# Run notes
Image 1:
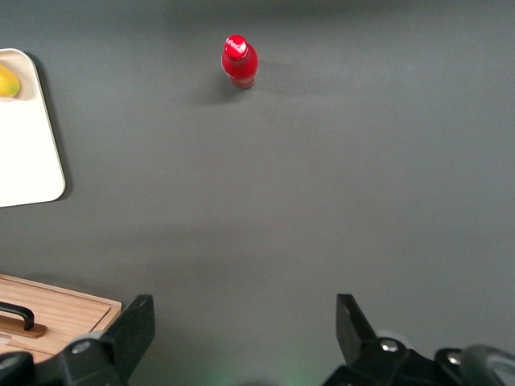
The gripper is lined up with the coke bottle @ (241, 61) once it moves 1.7 centimetres to the left and 18.7 centimetres up.
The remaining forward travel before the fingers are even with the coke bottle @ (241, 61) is 25.7 centimetres.
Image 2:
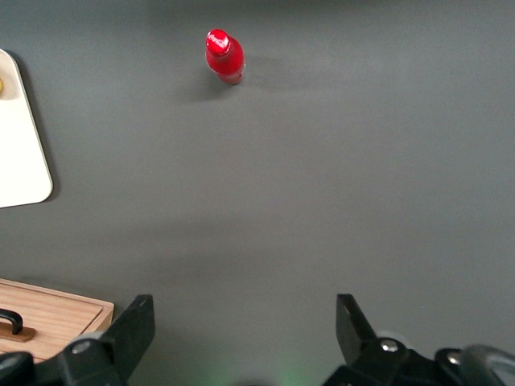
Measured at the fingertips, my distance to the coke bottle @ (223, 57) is 31.1 centimetres.
